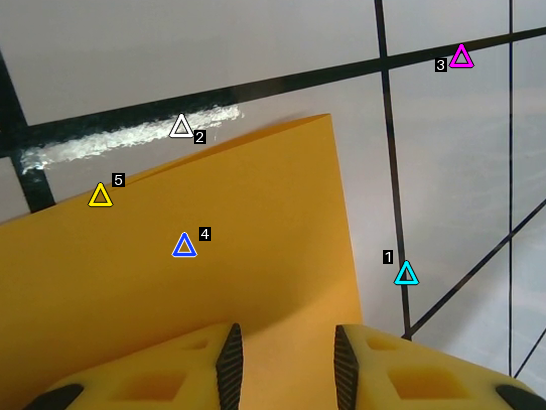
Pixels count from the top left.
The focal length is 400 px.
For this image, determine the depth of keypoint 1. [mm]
~145 mm

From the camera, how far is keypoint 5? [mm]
~72 mm

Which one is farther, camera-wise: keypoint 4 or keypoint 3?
Keypoint 3

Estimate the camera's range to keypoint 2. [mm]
~82 mm

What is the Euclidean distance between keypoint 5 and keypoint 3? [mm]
~141 mm

